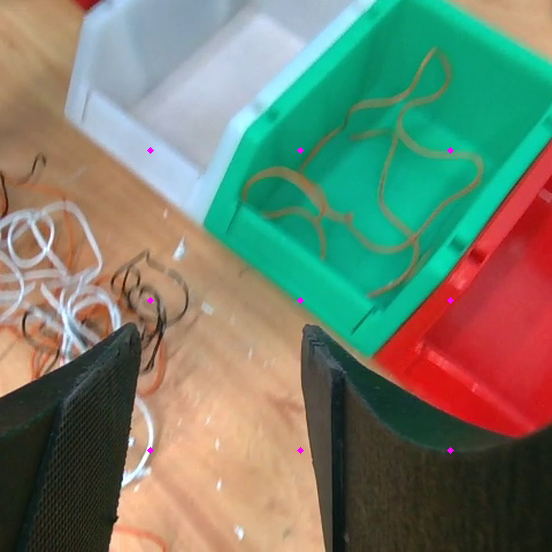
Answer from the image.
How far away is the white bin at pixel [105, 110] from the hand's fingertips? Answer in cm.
20.8 centimetres
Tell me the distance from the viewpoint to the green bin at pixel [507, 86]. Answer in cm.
28.0 centimetres
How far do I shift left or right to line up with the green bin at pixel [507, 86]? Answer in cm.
Right: 15.7 centimetres
